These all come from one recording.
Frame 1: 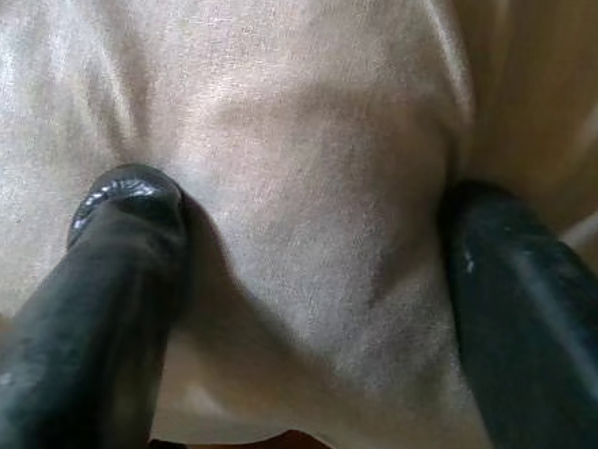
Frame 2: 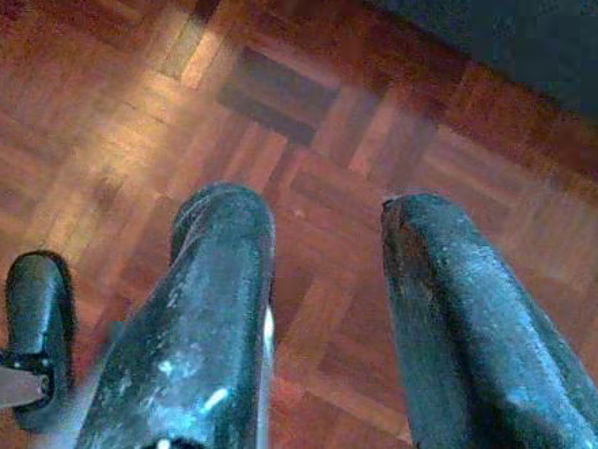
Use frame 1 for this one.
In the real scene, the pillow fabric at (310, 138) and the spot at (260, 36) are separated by 1.8 centimeters, point to point.
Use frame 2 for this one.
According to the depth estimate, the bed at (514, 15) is 49.6 centimeters from the camera.
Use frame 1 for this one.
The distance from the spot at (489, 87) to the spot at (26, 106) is 8.2 centimeters.
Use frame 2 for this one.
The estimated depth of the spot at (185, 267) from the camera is 6.8 centimeters.
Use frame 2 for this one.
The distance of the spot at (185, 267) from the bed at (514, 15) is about 52.0 centimeters.
